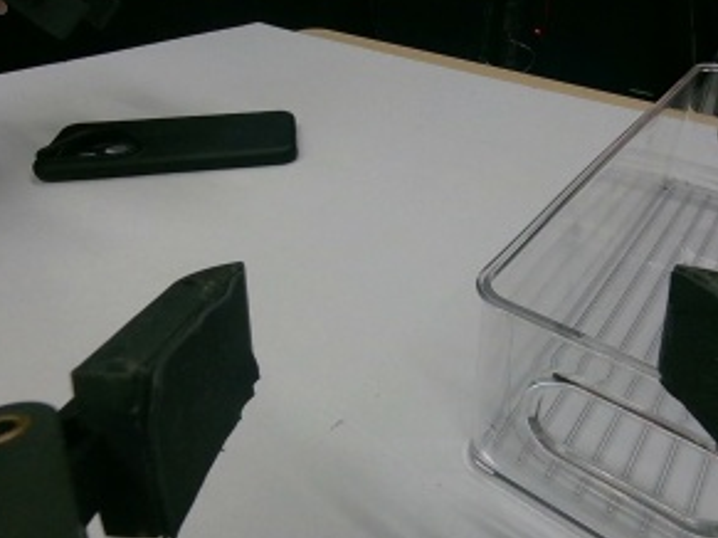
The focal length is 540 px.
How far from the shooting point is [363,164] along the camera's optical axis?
0.36 metres

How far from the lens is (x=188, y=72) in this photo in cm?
53.3

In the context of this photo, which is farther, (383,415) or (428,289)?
(428,289)

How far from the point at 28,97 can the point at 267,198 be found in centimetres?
29.8

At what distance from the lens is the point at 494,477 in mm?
171

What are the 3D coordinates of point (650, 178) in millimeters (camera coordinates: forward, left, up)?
(272, -156, 48)

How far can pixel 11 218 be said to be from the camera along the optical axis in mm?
321

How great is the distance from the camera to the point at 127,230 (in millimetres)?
305

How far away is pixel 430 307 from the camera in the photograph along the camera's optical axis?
0.790ft

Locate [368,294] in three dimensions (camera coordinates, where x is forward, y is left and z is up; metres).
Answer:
(0.251, -0.005, -0.012)

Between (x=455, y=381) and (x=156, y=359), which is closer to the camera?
(x=156, y=359)

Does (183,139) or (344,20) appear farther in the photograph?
(344,20)

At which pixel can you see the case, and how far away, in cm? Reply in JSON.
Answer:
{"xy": [166, 144], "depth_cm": 37.2}

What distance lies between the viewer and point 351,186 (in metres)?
0.34

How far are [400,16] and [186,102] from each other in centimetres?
138.4

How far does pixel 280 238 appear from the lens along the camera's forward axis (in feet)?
0.96

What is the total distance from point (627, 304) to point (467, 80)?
0.33 meters

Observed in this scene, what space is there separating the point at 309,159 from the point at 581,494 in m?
0.28
